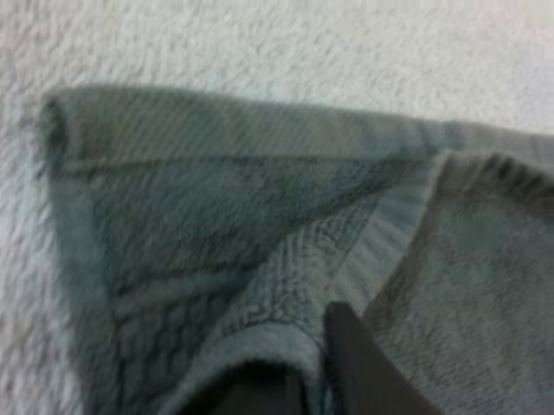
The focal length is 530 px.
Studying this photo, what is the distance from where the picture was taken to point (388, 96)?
18.8 cm

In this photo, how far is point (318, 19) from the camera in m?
0.176

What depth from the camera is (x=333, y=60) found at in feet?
0.579

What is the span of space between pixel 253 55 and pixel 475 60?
12.5 cm

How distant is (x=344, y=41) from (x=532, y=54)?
14.3 centimetres

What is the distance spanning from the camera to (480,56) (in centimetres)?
23.9

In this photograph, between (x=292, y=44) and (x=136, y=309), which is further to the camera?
(x=292, y=44)

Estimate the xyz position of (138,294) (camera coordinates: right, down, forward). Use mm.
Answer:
(-26, 13, 90)

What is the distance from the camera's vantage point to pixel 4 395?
0.101 m

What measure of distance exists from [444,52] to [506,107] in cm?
4.6

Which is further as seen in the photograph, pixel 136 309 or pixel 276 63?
pixel 276 63

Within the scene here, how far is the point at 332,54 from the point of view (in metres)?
0.177

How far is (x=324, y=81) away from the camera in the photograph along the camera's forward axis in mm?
171

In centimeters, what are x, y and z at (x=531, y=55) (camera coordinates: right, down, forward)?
(12.4, -8.3, 27.3)

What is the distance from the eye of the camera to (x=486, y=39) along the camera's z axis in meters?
0.246

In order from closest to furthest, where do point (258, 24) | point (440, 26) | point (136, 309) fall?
point (136, 309)
point (258, 24)
point (440, 26)

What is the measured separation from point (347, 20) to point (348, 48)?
1.1 cm
